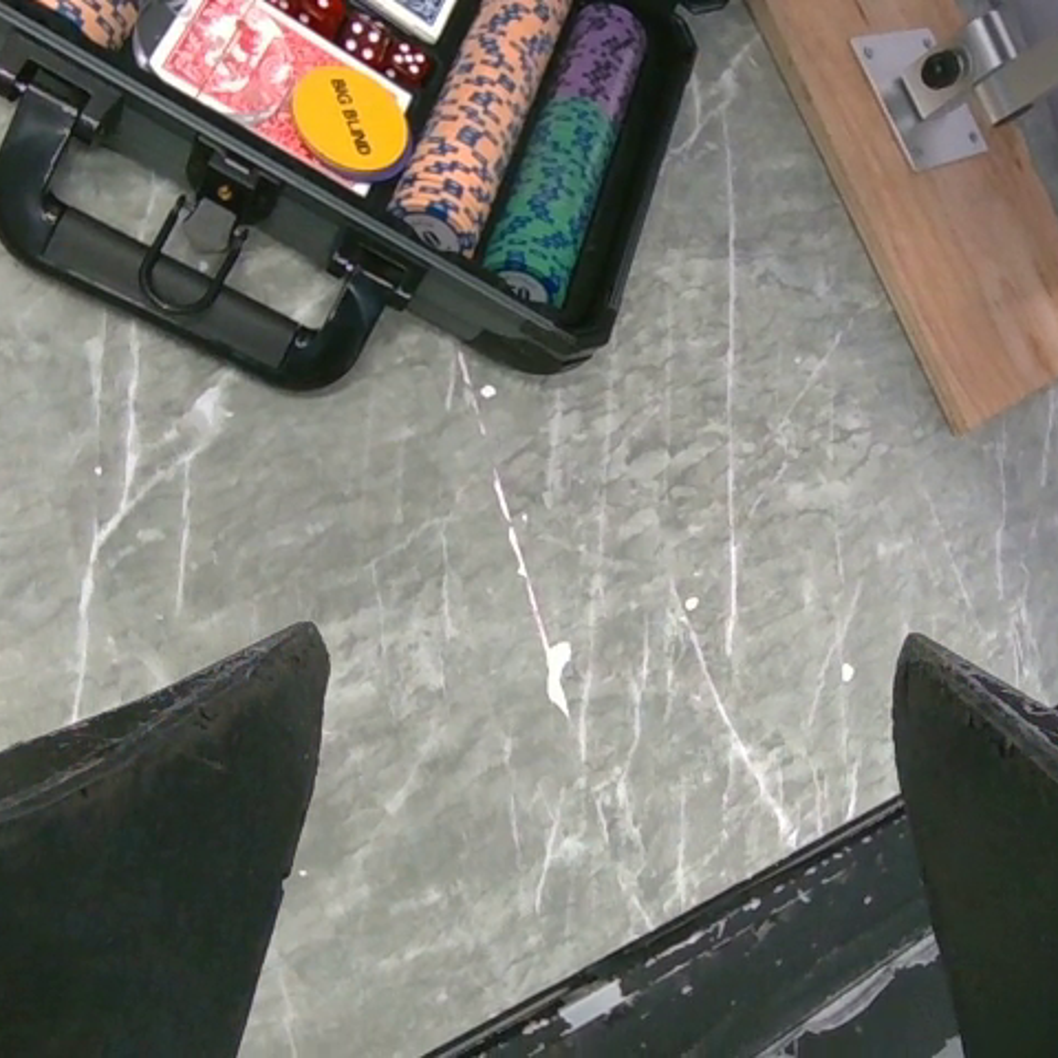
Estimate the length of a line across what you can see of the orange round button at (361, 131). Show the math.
Actual size ≈ 5.2 cm
Edges: (305, 75), (400, 170)
Apparent size = √((400 - 305)² + (170 - 75)²) = 134 px
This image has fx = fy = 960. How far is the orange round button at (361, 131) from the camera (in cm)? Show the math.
Depth = focal length × actual size / apparent size = 960 × 5.2 / 134 = 37.3 cm
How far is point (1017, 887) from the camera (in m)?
0.098
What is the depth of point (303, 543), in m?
0.377
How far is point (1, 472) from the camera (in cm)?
32.7
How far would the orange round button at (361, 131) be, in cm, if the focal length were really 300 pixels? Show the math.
Depth = focal length × actual size / apparent size = 300 × 5.2 / 134 = 11.6 cm
